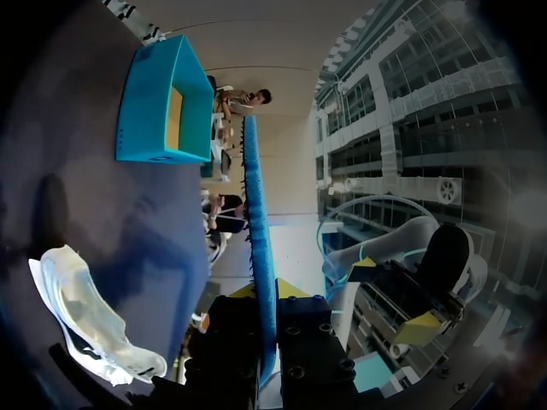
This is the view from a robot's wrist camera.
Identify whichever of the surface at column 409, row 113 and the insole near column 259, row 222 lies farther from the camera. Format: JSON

{"value": "surface at column 409, row 113"}

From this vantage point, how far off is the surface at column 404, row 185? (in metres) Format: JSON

{"value_m": 3.16}

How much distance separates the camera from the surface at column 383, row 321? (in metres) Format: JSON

{"value_m": 3.63}

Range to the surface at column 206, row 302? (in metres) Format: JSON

{"value_m": 1.39}

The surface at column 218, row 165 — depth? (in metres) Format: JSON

{"value_m": 1.80}

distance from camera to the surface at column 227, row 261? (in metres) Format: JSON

{"value_m": 2.20}

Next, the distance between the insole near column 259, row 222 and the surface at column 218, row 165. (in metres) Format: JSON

{"value_m": 1.87}

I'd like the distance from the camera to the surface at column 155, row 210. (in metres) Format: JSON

{"value_m": 0.47}

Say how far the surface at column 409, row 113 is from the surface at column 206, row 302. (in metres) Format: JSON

{"value_m": 4.59}

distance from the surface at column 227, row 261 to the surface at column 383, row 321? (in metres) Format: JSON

{"value_m": 4.66}

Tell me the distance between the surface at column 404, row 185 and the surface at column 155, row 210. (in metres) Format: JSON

{"value_m": 4.26}

